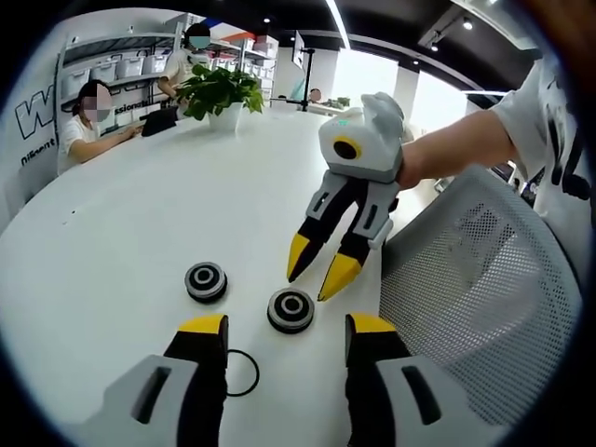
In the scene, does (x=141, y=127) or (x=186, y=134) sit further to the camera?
(x=141, y=127)

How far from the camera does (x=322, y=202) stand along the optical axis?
0.691ft

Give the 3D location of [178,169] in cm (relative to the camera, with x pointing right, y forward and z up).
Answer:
(-27.8, 39.7, 13.5)

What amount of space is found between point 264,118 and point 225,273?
3.574ft

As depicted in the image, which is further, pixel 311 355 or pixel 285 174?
pixel 285 174

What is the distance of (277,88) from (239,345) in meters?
5.535

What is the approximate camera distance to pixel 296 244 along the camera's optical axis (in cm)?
19.9

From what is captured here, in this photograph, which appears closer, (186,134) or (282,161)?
(282,161)

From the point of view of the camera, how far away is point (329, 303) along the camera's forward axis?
0.637ft

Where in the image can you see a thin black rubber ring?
[239, 373]

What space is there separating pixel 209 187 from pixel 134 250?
187mm

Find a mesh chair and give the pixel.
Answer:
(466, 280)

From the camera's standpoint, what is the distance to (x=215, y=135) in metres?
0.655

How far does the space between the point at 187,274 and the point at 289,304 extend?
0.104 meters

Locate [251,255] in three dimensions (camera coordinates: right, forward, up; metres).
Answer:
(-0.052, 0.230, -0.034)

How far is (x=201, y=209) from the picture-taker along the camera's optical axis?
0.286 m

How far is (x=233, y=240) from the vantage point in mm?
245

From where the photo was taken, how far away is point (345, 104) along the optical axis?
3.352 m

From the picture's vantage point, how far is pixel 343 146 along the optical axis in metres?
0.160
